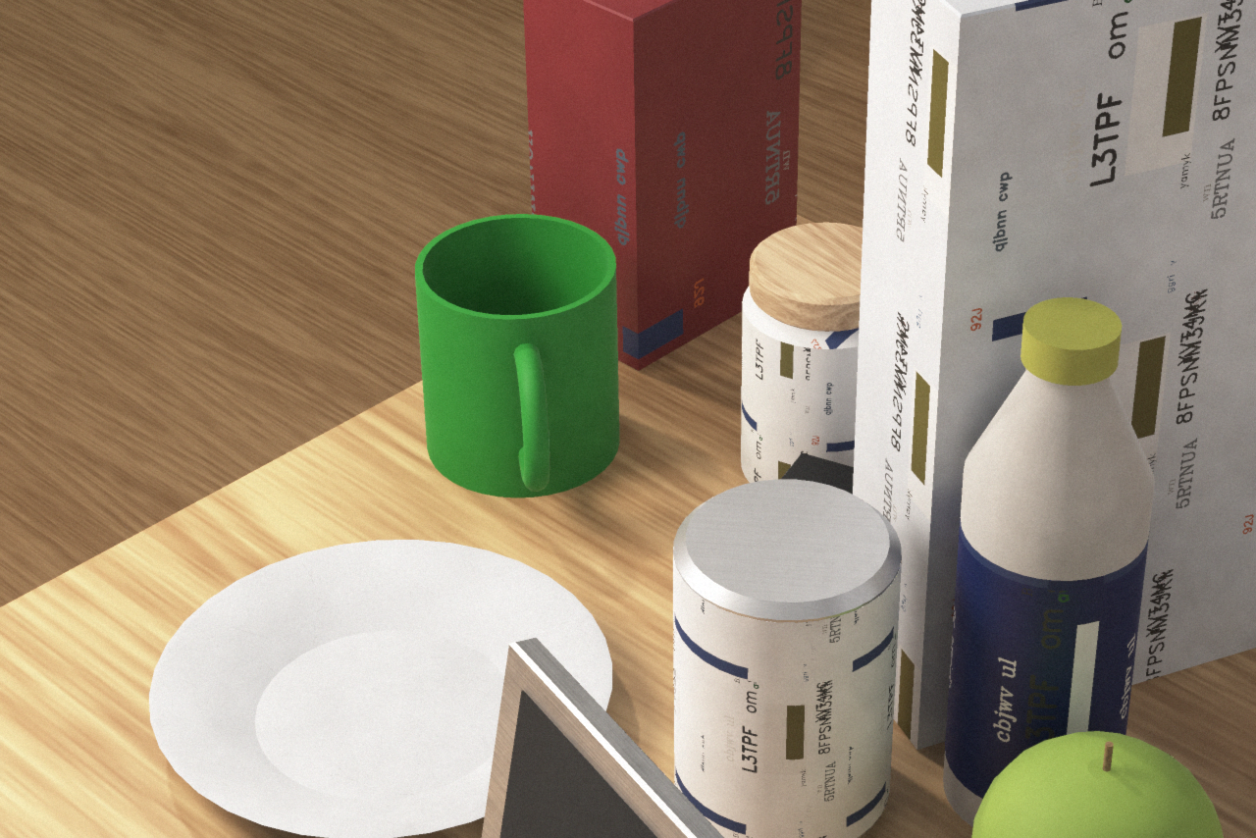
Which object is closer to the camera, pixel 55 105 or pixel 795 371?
pixel 795 371

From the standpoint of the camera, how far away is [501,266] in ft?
3.70

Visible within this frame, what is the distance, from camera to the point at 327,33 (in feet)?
10.56

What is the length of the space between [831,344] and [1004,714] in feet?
0.62

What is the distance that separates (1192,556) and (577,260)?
284mm

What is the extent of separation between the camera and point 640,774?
0.65 meters

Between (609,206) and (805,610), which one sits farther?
(609,206)

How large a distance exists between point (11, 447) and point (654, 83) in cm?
155.3

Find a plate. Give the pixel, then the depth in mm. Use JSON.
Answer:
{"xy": [360, 685], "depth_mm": 1001}

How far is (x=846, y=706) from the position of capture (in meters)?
0.89

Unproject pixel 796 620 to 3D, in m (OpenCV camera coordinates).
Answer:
(0.053, 0.063, 0.866)

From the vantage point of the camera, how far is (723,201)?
1.17 metres

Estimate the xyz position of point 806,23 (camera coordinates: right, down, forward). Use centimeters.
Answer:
(20.8, -46.1, 322.2)

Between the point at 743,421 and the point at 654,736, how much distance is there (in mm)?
159

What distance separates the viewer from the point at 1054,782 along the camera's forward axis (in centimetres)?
85.4

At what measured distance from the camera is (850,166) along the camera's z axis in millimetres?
2943

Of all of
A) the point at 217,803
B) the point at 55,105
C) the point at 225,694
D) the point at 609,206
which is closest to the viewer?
the point at 217,803

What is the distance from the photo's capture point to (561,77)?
112.6 cm

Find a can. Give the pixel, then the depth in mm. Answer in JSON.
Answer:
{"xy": [785, 659], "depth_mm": 875}
